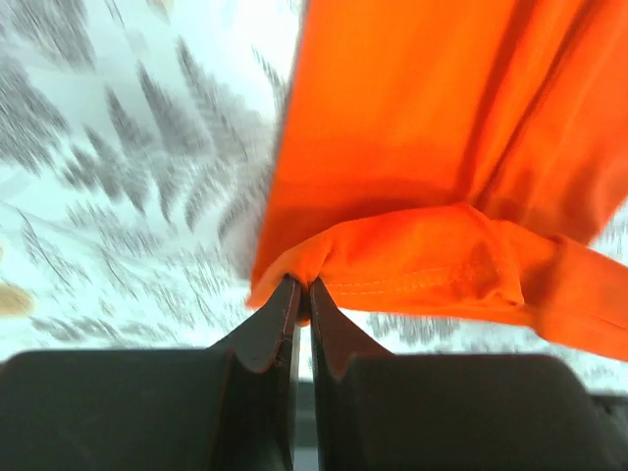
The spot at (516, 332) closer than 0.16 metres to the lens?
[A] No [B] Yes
[A]

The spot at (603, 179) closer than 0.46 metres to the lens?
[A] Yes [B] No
[A]

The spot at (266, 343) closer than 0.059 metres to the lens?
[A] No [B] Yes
[A]

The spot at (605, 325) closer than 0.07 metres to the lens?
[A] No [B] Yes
[A]

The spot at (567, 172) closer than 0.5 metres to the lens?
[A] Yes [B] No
[A]

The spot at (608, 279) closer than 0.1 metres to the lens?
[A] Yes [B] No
[B]

